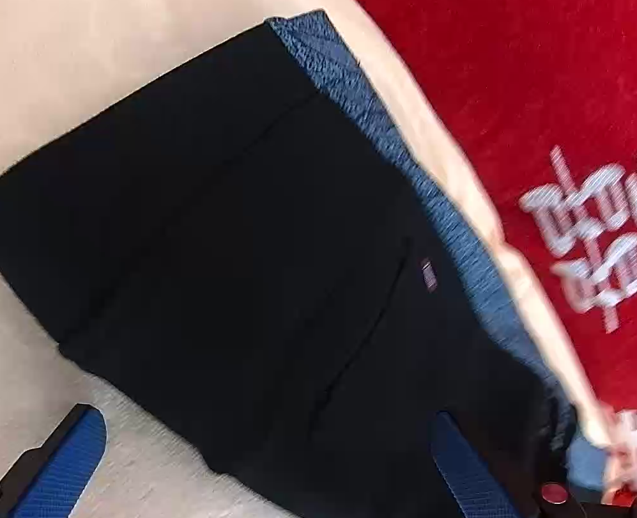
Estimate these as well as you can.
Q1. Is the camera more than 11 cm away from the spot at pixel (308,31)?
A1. yes

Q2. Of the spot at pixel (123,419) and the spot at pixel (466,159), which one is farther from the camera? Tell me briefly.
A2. Looks like the spot at pixel (466,159).

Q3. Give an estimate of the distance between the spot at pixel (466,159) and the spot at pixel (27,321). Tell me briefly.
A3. 31.6 cm

